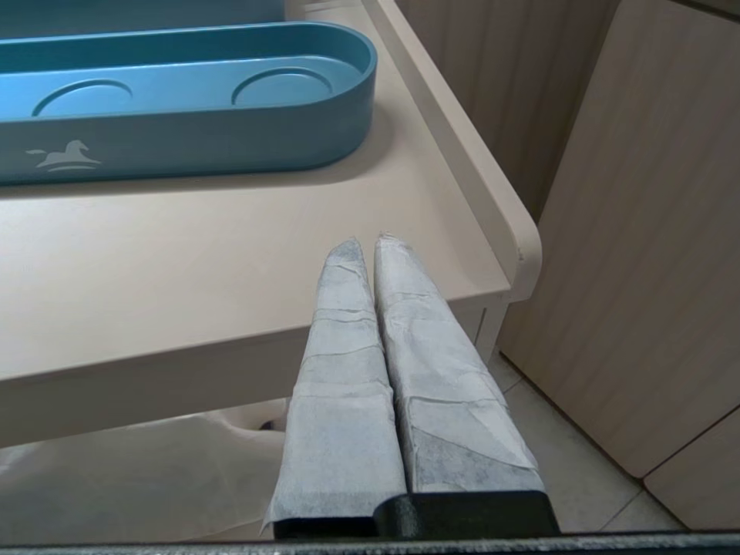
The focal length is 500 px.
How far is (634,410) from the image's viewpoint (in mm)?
941

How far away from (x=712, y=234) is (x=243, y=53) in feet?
2.049

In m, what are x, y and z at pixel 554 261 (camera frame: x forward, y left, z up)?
(0.927, -0.334, 0.029)

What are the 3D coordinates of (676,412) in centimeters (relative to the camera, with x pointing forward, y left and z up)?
(86.3, -51.3, -22.8)

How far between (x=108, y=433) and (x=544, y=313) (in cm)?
81.8

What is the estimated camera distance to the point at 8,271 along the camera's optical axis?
28.0 centimetres

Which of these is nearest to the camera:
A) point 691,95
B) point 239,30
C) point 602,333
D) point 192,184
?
point 192,184

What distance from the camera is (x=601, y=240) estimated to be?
0.817 m

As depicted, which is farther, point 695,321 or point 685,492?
point 685,492

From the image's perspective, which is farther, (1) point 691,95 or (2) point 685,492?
(2) point 685,492

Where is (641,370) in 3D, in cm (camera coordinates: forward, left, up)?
(88.1, -46.5, -16.0)

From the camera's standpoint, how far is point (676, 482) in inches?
37.05

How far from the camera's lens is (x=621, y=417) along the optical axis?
978 millimetres

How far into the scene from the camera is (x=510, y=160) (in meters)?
1.113

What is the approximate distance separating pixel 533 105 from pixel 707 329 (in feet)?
1.742

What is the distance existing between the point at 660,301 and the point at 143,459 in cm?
76.4

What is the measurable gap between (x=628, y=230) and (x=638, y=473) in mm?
545

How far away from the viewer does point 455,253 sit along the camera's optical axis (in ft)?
0.946

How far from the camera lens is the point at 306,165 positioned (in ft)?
1.093

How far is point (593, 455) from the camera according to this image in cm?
110.7

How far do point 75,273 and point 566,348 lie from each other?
0.941 meters

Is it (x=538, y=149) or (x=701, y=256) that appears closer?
(x=701, y=256)

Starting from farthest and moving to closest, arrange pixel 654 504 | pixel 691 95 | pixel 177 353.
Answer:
1. pixel 654 504
2. pixel 691 95
3. pixel 177 353
